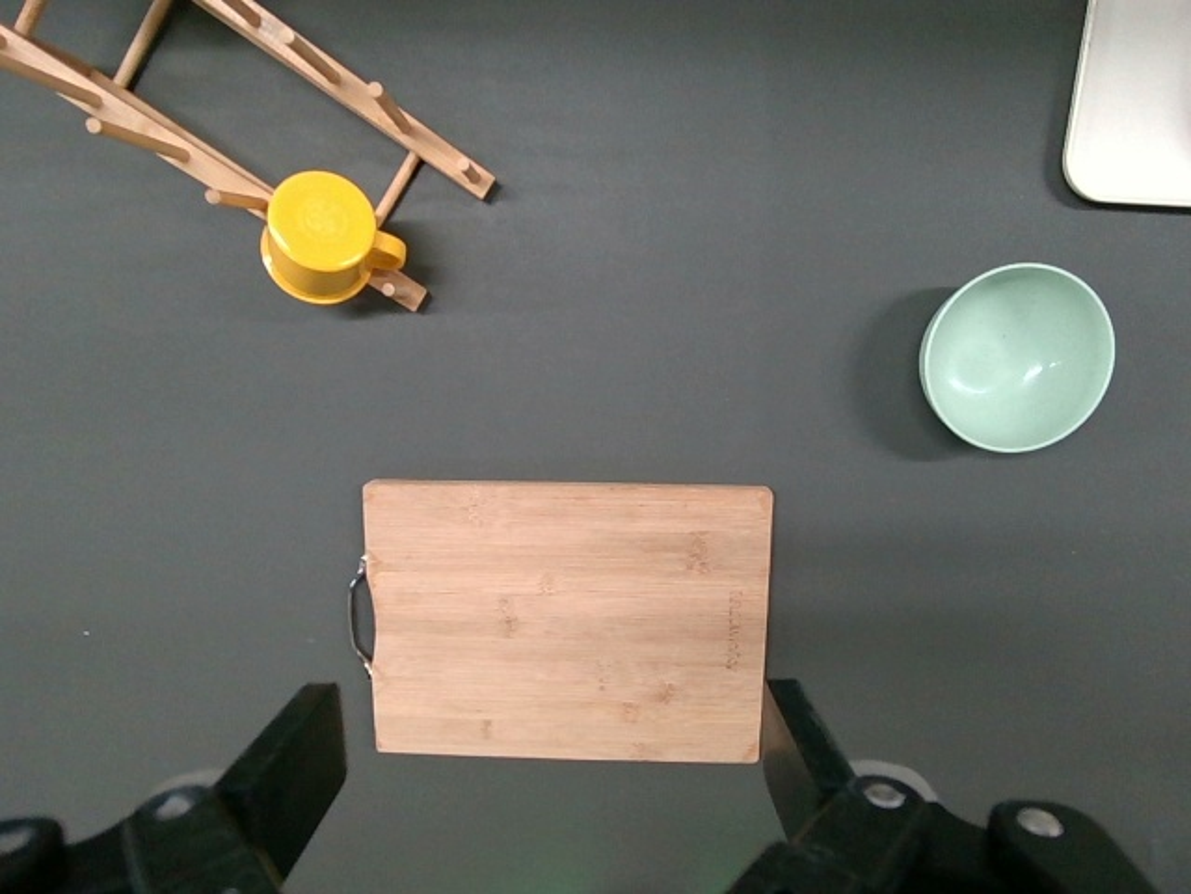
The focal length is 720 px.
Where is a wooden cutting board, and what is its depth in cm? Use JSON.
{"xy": [561, 619], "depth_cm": 59.7}
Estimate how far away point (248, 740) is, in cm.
63.5
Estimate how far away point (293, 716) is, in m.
0.133
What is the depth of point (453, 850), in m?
0.645
